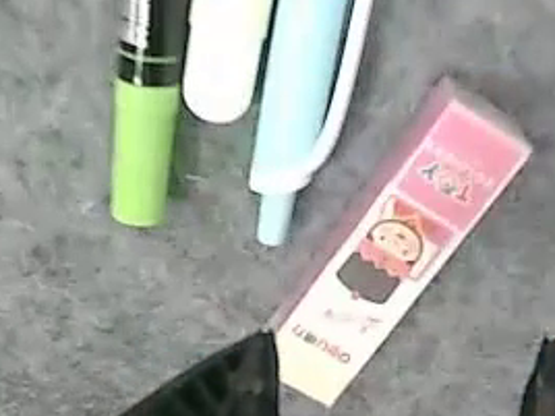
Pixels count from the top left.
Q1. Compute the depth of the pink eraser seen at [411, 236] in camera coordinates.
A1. about 15.5 centimetres

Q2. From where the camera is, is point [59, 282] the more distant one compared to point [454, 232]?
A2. yep

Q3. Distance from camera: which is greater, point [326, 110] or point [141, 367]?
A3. point [141, 367]

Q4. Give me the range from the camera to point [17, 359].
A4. about 19.1 centimetres

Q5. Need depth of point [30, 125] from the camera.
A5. about 17.3 centimetres

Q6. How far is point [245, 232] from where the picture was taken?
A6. about 17.6 centimetres

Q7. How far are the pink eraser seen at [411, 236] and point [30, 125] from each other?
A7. about 7.2 centimetres

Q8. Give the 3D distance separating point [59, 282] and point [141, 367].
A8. about 2.4 centimetres

